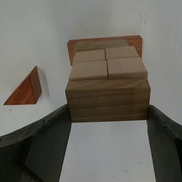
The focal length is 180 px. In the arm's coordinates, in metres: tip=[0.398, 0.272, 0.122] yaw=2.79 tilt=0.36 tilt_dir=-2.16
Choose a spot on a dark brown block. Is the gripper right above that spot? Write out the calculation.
Dark brown block: pixel (108, 99)
Going straight down, the gripper lands at: (109, 108)
Error right in the image ≈ 0.000 m
Error up in the image ≈ 0.016 m
Image right, in the arm's axes = (cos(yaw), sin(yaw)) = (cos(2.79), sin(2.79)) = (-0.939, 0.344)
Image up, in the arm's axes = (-sin(yaw), cos(yaw)) = (-0.344, -0.939)
Move = error right × image right + error up × image up = 0.000 × (-0.939, 0.344) + 0.016 × (-0.344, -0.939) = (-0.006, -0.015) m
New position = tip + move = (0.398, 0.272) + (-0.006, -0.015) = (0.392, 0.257) m
Distance to move = √((-0.006)² + (-0.015)²) = 0.016 m
Lined up (within 0.02 m)? 0.016 < 0.02, so yes
